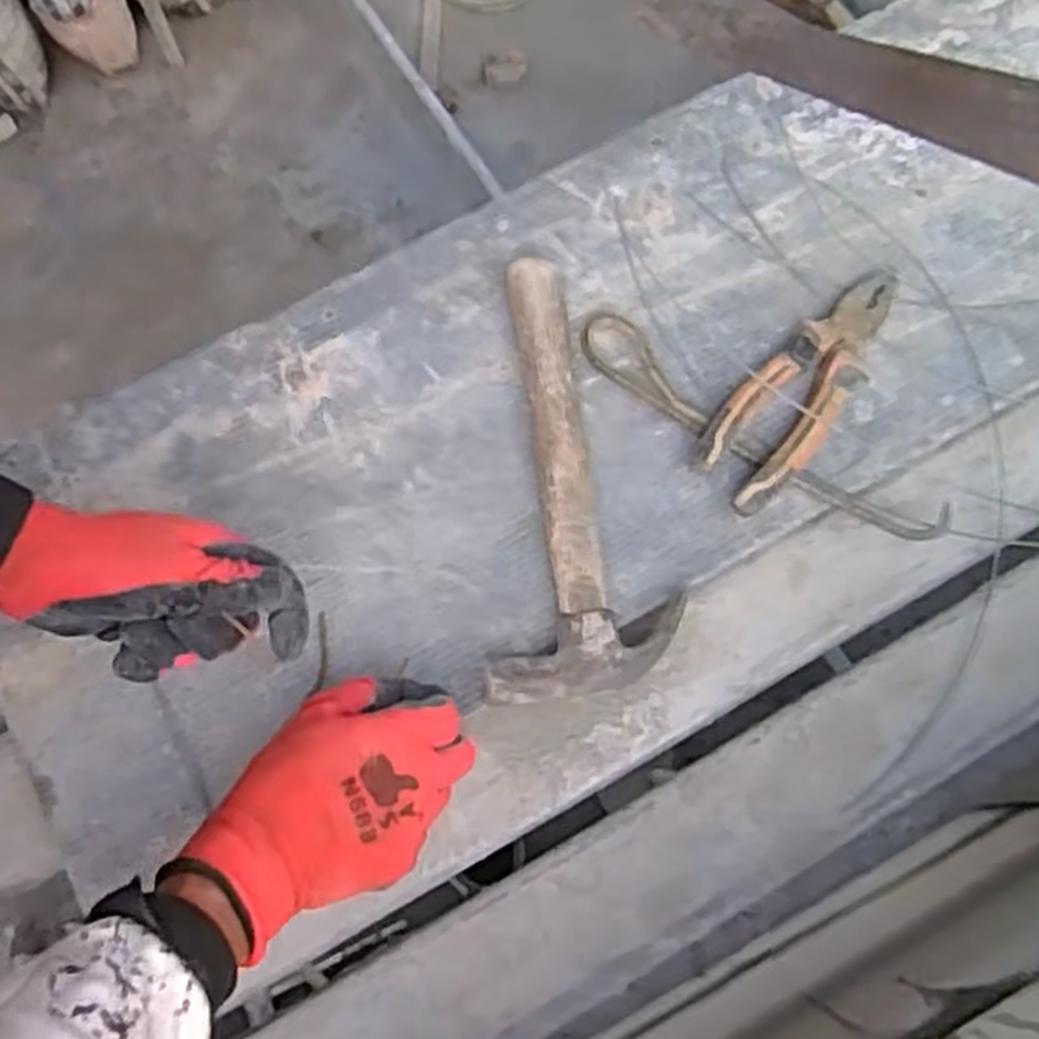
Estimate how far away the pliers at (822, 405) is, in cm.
62.4
